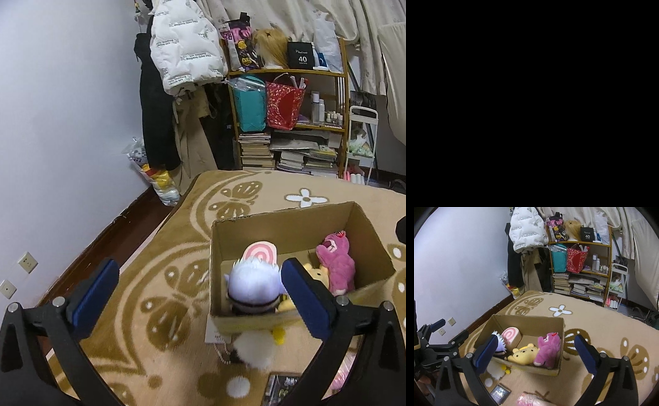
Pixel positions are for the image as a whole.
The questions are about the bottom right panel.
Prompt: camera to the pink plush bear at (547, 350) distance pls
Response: 23.9 centimetres.

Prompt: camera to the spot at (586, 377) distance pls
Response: 19.3 centimetres.

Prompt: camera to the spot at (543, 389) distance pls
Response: 19.7 centimetres.

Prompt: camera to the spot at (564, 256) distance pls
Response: 83.9 centimetres.

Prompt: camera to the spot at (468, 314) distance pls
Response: 96.7 centimetres.

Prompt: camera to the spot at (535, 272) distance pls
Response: 108.7 centimetres.

